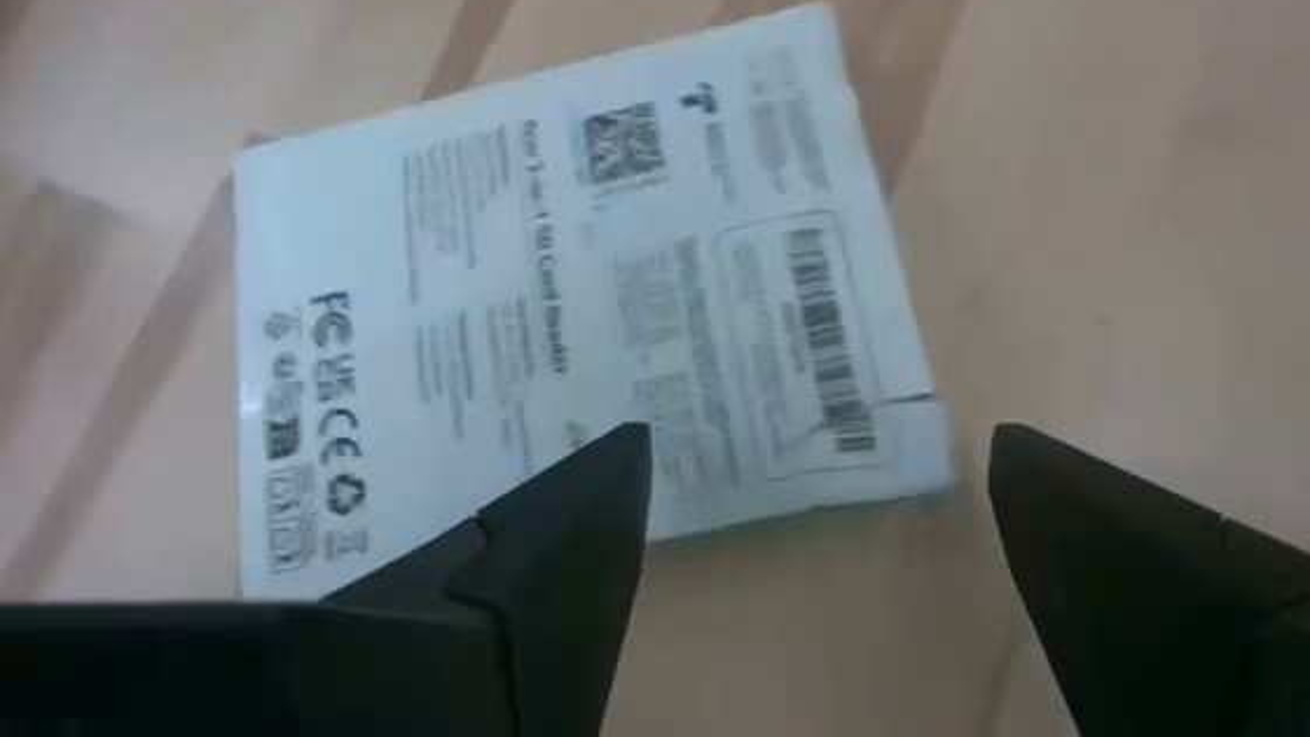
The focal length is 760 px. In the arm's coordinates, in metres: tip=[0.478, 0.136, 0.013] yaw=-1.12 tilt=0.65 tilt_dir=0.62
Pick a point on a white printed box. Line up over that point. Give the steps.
White printed box: pixel (585, 267)
Where the gripper would land: (826, 451)
Error right in the picture ≈ -0.038 m
Error up in the picture ≈ 0.029 m
Picture right, in the arm's axes = (cos(yaw), sin(yaw)) = (cos(-1.12), sin(-1.12)) = (0.436, -0.900)
Picture up, in the arm's axes = (-sin(yaw), cos(yaw)) = (0.900, 0.436)
Move = error right · picture right + error up · picture up = -0.038 · (0.436, -0.900) + 0.029 · (0.900, 0.436) = (0.010, 0.047) m
Target = tip + move = (0.478, 0.136) + (0.010, 0.047) = (0.488, 0.183) m
Length of the move = √(0.010² + 0.047²) = 0.048 m
Lined up already (within 0.02 m)? 0.048 ≥ 0.02, so no
